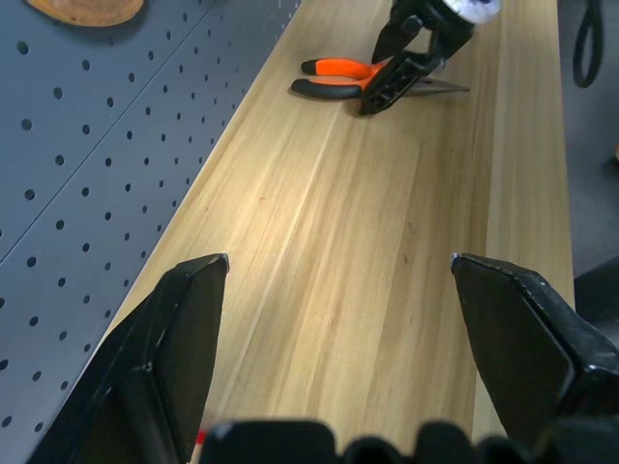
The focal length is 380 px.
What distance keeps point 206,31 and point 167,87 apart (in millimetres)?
67

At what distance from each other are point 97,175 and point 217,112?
0.140 meters

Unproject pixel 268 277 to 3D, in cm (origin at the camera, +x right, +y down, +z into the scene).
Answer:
(-2.9, 3.0, 26.8)

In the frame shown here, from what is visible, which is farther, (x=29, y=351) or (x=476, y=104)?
(x=476, y=104)

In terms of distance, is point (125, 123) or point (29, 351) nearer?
point (29, 351)

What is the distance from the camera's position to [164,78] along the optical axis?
26.6cm

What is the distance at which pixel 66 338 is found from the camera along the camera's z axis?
0.230 metres

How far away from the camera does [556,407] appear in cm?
6.4

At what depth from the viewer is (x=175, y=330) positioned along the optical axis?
0.069m

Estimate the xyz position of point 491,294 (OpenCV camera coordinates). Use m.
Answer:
(0.041, 0.013, 0.086)

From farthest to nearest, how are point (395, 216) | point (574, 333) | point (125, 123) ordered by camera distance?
point (395, 216), point (125, 123), point (574, 333)

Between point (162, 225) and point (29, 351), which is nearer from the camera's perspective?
point (29, 351)

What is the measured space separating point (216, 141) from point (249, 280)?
5.69 inches

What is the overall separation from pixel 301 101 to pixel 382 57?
0.085 metres

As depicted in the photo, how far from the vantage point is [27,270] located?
0.648 ft

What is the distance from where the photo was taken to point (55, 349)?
0.737 feet

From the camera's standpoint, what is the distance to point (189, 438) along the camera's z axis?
0.073 m

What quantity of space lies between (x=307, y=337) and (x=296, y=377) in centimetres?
2.5

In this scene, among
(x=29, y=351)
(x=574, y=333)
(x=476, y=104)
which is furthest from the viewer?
(x=476, y=104)

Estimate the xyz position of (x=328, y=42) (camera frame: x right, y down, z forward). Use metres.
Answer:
(0.021, -0.216, 0.424)

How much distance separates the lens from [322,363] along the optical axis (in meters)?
0.234

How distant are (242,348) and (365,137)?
20.4 centimetres

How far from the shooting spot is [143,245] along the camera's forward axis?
0.278 metres
